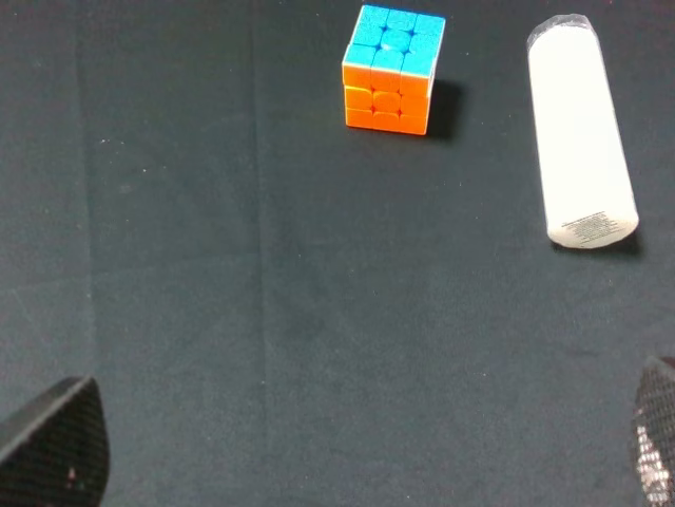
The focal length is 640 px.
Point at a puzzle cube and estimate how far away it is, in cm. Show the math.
Pixel: (392, 52)
Opposite edges: (343, 62), (433, 78)
Apparent size = √((433 − 343)² + (78 − 62)²) = 91 px
Physical size ≈ 5.9 cm
Distance = focal length × physical size ÷ apparent size = 640 × 5.9 ÷ 91 = 41.5 cm
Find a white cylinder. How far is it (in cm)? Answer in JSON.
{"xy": [589, 201], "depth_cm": 38.6}
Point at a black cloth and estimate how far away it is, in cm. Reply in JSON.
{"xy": [317, 312], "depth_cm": 39.4}
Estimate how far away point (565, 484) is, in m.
0.342
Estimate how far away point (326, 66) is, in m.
0.501
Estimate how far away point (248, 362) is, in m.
0.379
